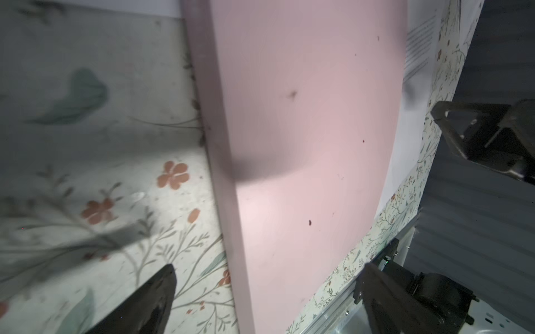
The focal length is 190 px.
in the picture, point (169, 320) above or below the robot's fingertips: Below
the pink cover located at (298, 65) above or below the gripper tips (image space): Above
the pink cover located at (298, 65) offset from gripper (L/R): Right 1.9 centimeters
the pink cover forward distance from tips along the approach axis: 6.2 centimeters
